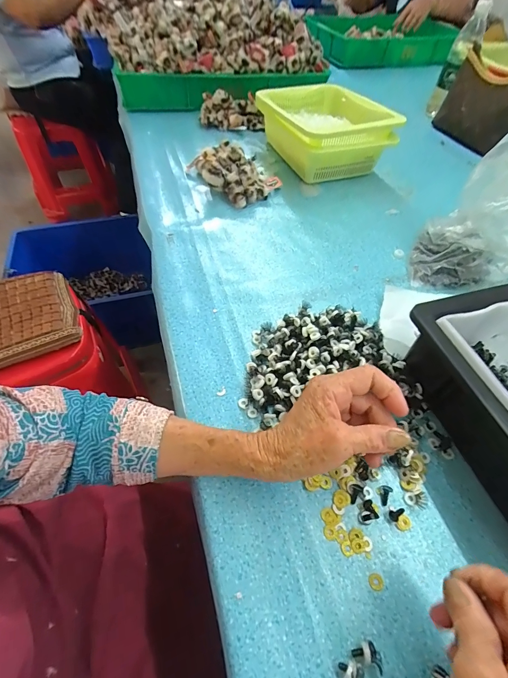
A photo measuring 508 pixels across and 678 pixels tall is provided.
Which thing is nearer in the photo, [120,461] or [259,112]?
[120,461]

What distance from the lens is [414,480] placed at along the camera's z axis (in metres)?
0.308

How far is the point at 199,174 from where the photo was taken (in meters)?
0.627

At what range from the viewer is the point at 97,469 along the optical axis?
288 millimetres

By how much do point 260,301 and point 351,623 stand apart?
0.350 metres

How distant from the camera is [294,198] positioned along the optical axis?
60.7cm

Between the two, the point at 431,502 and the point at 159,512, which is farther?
the point at 159,512

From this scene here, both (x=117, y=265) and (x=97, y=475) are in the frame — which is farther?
(x=117, y=265)

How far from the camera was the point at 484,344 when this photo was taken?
15.62 inches

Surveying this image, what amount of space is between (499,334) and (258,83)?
715 millimetres

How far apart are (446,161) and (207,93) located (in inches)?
21.58

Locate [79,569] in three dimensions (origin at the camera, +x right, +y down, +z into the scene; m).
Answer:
(-0.203, 0.269, 0.368)

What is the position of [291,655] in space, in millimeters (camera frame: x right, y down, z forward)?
(28, 240, 239)

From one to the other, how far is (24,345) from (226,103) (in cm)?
68.2

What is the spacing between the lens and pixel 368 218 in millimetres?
573

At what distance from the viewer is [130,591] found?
363 millimetres

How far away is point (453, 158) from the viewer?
27.99 inches

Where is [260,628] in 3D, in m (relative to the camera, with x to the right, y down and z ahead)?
(0.005, 0.226, 0.246)

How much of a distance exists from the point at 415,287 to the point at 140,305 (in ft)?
2.747

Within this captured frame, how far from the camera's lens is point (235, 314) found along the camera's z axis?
43.3 centimetres

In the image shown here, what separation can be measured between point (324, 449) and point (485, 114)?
2.834 feet

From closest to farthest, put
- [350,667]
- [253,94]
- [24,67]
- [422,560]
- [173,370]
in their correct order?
[350,667] → [422,560] → [173,370] → [253,94] → [24,67]

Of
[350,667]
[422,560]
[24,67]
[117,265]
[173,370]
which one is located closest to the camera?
[350,667]
